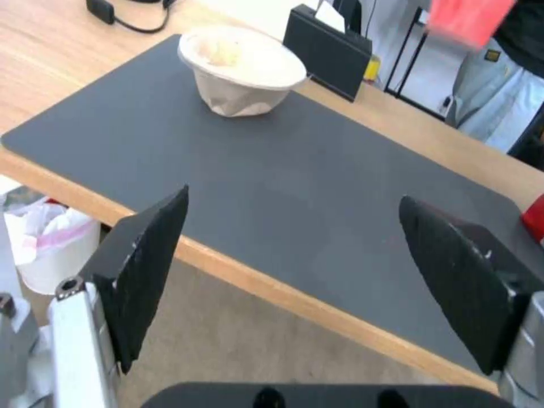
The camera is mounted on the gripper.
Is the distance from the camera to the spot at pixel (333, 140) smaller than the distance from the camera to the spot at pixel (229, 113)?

no

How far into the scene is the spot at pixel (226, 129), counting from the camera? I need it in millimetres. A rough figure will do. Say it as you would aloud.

four hundred seven millimetres

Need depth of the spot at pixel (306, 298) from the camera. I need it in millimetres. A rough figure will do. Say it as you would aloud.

two hundred seventy-seven millimetres

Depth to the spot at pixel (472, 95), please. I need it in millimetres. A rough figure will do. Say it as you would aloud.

one thousand two hundred four millimetres

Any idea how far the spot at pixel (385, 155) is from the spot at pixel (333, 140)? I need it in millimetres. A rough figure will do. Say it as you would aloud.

one hundred twelve millimetres

